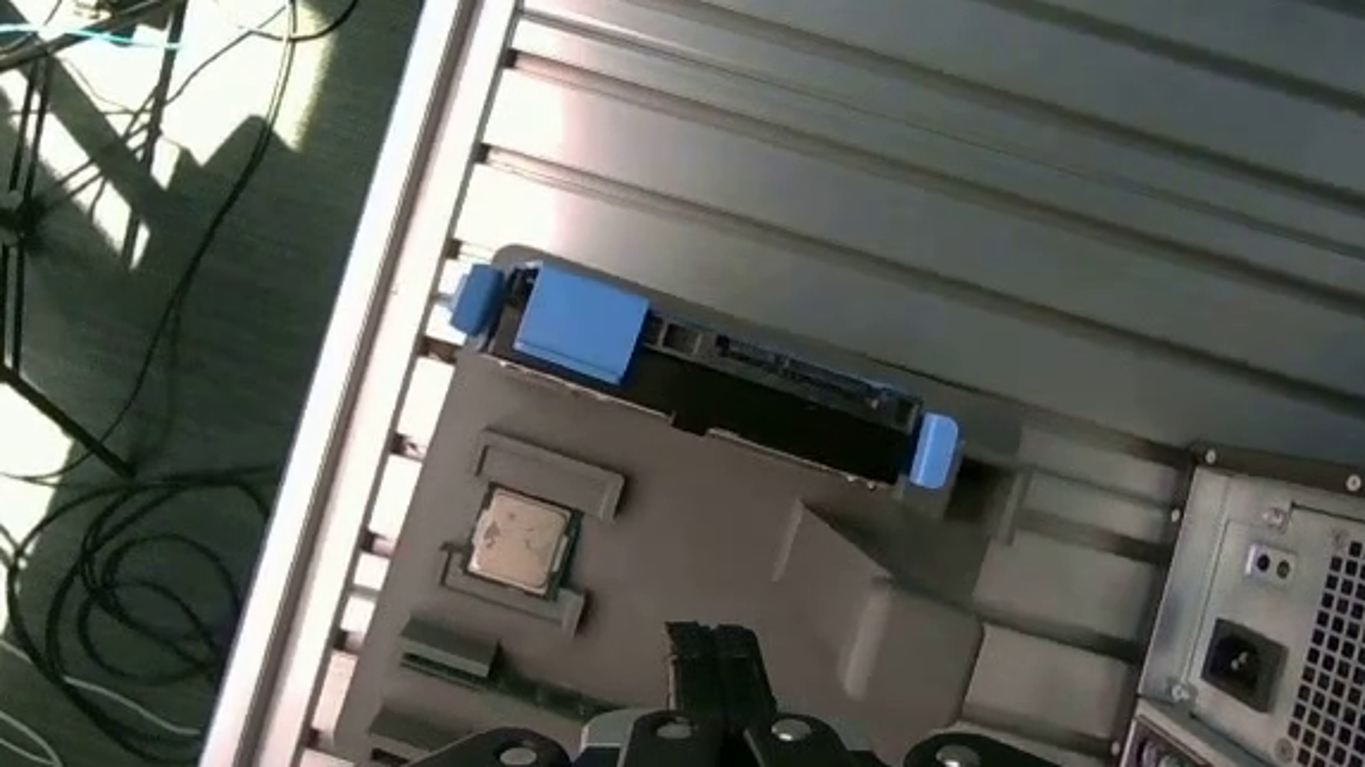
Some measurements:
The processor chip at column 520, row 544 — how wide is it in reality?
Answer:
3.5 centimeters
